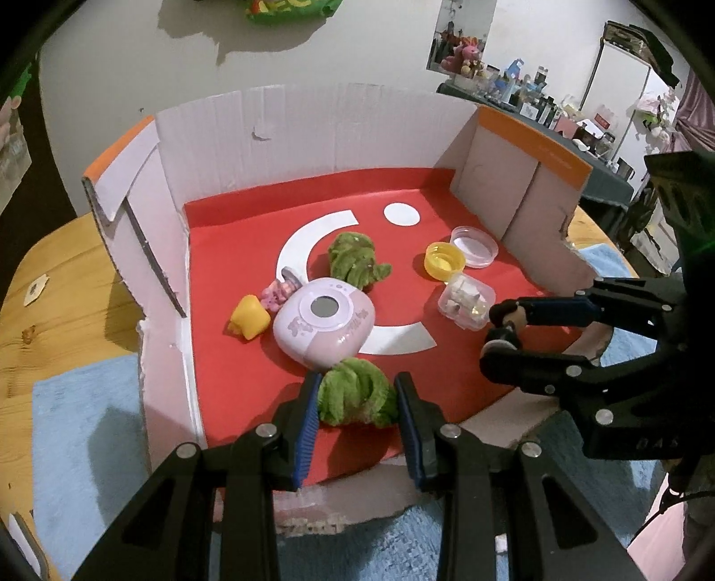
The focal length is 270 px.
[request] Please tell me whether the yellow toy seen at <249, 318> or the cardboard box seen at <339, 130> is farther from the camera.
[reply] The cardboard box
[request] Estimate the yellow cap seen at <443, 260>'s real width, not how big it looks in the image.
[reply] 3cm
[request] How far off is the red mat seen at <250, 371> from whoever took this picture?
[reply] 14cm
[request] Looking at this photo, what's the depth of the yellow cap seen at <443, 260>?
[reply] 19cm
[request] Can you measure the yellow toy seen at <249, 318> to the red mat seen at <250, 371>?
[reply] 3cm
